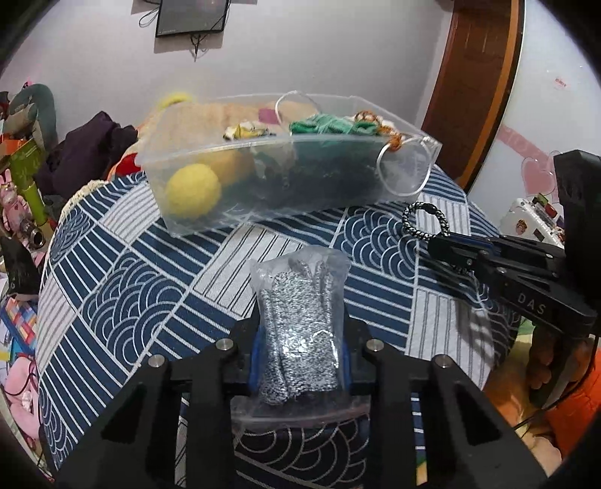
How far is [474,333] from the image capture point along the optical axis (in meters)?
0.128

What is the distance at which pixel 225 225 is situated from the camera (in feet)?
0.572

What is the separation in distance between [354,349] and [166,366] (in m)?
0.070

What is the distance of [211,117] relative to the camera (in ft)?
0.751

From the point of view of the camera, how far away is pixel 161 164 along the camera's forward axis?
0.115 meters

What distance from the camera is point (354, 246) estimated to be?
0.177 meters

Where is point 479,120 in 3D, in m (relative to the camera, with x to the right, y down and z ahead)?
(1.479, -1.017, 1.269)

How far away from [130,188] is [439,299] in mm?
322

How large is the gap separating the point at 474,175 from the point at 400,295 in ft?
4.391

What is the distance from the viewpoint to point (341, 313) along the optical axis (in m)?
0.103

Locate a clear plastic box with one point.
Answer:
(262,187)

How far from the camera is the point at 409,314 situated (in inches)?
5.54

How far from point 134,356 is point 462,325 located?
0.736 feet

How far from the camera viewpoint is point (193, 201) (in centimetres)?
14.5

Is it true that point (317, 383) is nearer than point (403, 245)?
Yes

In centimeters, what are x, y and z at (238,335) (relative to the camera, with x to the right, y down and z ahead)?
(-2.5, 3.7, 8.7)

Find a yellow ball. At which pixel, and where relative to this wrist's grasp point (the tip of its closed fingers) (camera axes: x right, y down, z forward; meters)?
(191, 192), offset (-0.072, -0.069, 0.009)

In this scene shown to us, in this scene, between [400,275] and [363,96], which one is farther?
[363,96]

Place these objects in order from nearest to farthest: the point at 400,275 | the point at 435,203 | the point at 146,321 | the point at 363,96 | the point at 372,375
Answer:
the point at 372,375 < the point at 146,321 < the point at 400,275 < the point at 435,203 < the point at 363,96
